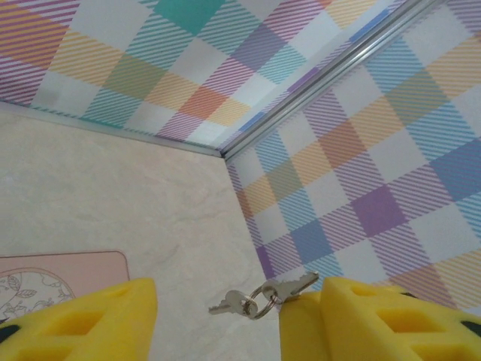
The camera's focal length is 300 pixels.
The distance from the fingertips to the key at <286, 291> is 0.019 m.
